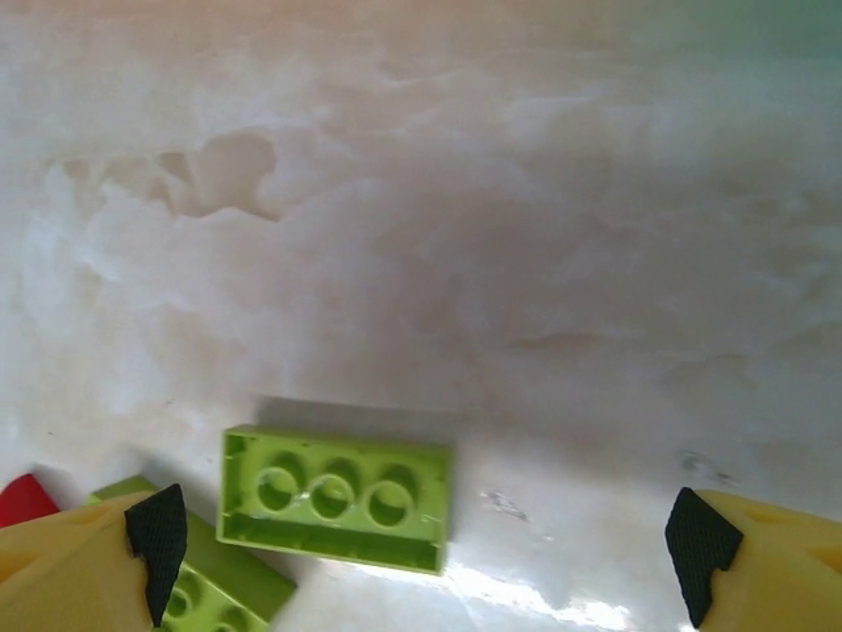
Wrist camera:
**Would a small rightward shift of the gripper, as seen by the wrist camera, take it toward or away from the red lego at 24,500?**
away from

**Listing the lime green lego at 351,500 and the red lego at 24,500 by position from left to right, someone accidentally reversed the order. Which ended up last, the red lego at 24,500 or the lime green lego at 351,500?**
the red lego

